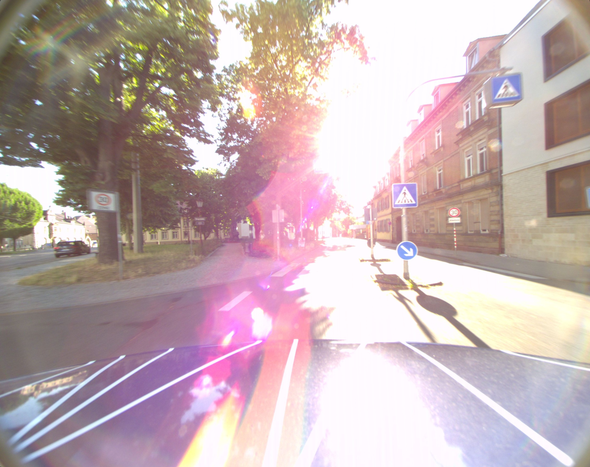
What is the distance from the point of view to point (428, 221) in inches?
791

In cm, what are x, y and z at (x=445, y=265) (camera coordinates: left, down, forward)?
(-707, 141, 981)

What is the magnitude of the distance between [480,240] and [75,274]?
20.5 meters

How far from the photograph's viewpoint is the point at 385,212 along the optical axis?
107ft

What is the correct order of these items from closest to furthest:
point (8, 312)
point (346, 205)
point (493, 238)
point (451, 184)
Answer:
point (8, 312)
point (493, 238)
point (451, 184)
point (346, 205)

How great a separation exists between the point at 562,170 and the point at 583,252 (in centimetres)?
344

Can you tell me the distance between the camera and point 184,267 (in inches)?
378

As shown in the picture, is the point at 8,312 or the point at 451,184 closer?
the point at 8,312

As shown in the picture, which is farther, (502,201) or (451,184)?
(451,184)

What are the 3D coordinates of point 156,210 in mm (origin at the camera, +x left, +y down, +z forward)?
(11486, -2062, 16991)

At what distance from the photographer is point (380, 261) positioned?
11164 millimetres

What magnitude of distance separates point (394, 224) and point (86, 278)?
29.8m

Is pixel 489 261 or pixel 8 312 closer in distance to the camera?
pixel 8 312

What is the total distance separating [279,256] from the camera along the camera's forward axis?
12.2 metres

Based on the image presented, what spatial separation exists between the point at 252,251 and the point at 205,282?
6.72 meters

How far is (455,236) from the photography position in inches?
508

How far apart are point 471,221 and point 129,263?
20.5 meters

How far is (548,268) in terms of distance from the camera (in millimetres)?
8354

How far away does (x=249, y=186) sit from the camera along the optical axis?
13.2 metres

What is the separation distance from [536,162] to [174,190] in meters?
17.2

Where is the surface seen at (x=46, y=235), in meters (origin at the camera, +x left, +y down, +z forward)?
(80.55, -0.19, 66.76)

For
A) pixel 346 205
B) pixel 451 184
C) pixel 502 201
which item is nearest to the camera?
pixel 502 201

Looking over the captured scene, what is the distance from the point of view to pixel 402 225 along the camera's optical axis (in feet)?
92.6
